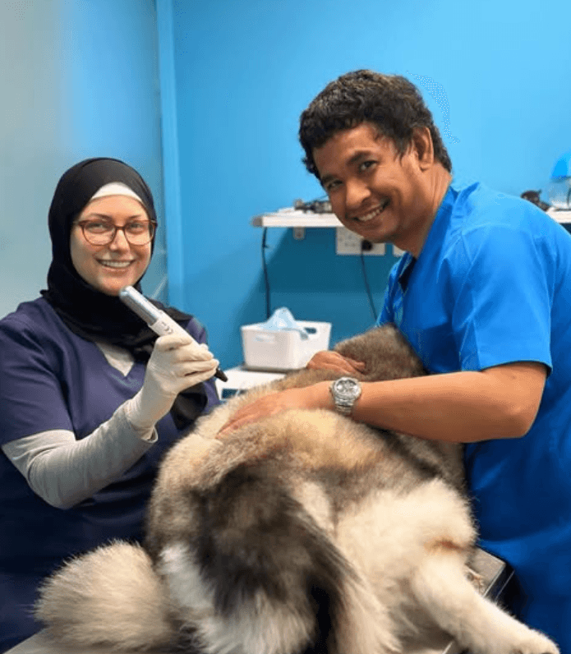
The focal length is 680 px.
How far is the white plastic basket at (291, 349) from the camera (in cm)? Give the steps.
Endpoints: (242, 350), (329, 342)
Physical size: about 34.2 cm
Apparent size = sqrt((329 - 242)^2 + (350 - 342)^2) = 87 px
Depth = focal length * physical size / apparent size = 680 * 34.2 / 87 = 267.3 cm
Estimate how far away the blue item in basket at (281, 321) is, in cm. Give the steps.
Endpoints: (260, 323), (308, 335)
Physical size: about 19.7 cm
Apparent size = sqrt((308 - 260)^2 + (335 - 323)^2) = 49 px
Depth = focal length * physical size / apparent size = 680 * 19.7 / 49 = 273.4 cm
